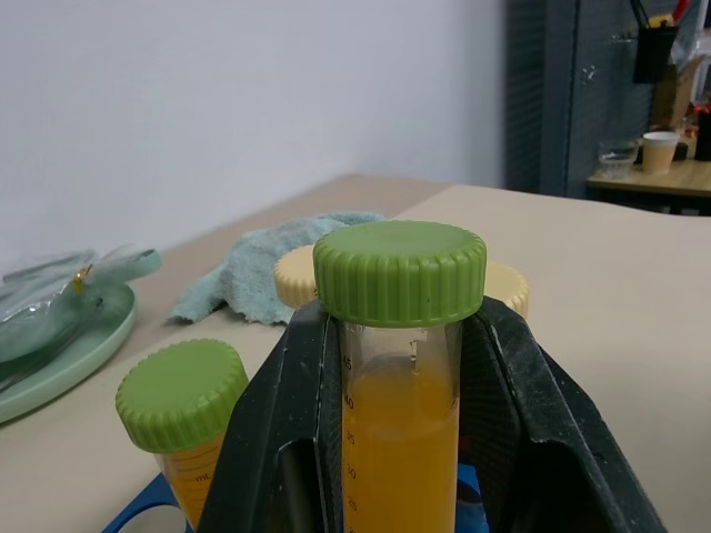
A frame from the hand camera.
Tell me how far into the scene the spot at (571, 48) sits, measured from the camera. Report lengths in millimetres. Digits only.
Answer: 880
Between the yellow test tube at (400, 423) and the spot at (209, 374), which is at greater depth?
Answer: spot at (209, 374)
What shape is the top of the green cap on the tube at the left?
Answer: round
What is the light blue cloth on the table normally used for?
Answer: wiping or drying things
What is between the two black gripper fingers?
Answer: a green-capped tube of orange liquid
Check: the spot at (78, 333) nearer than 500 millimeters to camera?
Answer: Yes
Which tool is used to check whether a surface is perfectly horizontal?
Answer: a spirit level
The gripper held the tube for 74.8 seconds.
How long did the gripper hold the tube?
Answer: 74.8 seconds
